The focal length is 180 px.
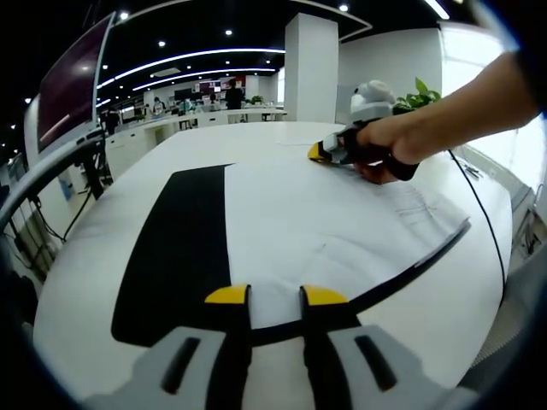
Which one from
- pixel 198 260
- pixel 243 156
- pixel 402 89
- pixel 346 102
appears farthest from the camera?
pixel 346 102

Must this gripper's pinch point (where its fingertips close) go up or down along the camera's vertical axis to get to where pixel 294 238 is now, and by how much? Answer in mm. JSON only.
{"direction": "up", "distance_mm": 27}

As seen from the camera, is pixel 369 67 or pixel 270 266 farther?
pixel 369 67

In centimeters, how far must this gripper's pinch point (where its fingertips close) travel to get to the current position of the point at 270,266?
2.6

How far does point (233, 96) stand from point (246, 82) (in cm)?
291.5

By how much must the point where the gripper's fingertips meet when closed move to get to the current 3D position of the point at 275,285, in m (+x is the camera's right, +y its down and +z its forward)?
(-0.004, 0.001, 0.008)

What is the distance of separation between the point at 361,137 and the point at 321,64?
9.536 feet

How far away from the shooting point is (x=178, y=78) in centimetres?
452.7

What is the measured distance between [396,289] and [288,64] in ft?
10.915

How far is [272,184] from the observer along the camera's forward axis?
259 mm

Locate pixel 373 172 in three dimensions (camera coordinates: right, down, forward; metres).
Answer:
(0.158, -0.054, 0.259)

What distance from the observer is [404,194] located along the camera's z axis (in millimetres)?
232

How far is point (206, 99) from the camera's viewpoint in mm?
3835

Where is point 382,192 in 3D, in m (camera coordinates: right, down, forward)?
(0.159, -0.019, 0.234)

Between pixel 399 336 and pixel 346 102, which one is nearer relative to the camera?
pixel 399 336

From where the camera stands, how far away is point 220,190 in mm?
251

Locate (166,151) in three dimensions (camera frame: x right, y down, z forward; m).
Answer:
(-0.352, -0.172, 0.483)

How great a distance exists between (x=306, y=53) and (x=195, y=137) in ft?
8.414

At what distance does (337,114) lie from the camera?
10.732ft

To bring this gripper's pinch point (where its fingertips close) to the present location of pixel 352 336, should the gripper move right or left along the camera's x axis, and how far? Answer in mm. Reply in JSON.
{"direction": "right", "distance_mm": 30}

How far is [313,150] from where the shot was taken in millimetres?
335

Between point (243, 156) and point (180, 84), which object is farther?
point (180, 84)

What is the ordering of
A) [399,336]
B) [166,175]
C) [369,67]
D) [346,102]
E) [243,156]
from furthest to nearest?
[346,102], [369,67], [243,156], [166,175], [399,336]

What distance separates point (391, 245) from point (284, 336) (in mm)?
127

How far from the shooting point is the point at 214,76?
5190mm

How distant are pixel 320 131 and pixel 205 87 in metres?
4.653

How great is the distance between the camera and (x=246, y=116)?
4317 millimetres
